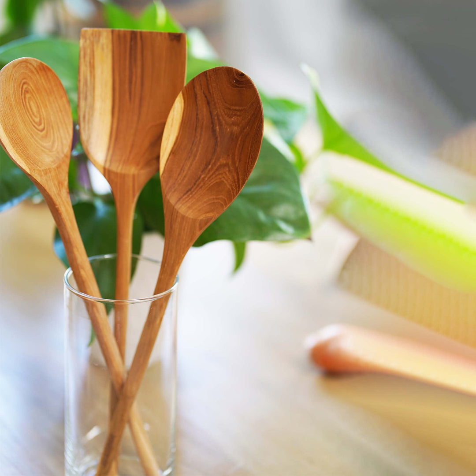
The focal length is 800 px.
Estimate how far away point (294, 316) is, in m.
0.80
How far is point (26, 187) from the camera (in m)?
0.65
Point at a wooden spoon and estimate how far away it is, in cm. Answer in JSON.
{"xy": [194, 191], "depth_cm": 51.1}
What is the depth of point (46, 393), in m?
0.65
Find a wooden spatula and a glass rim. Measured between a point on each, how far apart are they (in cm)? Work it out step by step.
Wooden spatula: at (126, 125), depth ~ 55.7 cm
Glass rim: at (117, 301), depth ~ 51.0 cm
Difference across the image ~ 11.9 cm
Depth difference = 55.7 - 51.0 = 4.7 cm
Total distance = sqrt(difference across the image**2 + depth difference**2) = sqrt(11.9**2 + 4.7**2) = 12.8 cm
